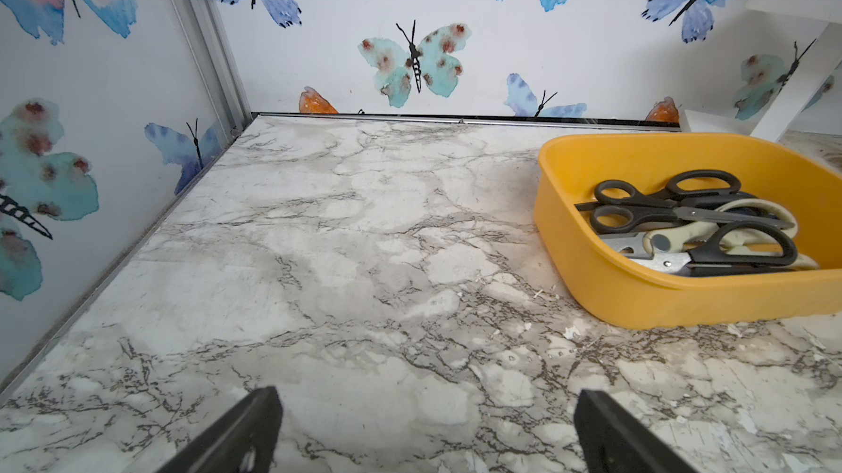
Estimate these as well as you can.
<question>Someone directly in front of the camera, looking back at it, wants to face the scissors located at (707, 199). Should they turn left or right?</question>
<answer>left</answer>
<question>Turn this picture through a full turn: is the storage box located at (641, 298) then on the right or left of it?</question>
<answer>right</answer>
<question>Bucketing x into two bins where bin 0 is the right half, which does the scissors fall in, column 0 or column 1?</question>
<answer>column 0</answer>
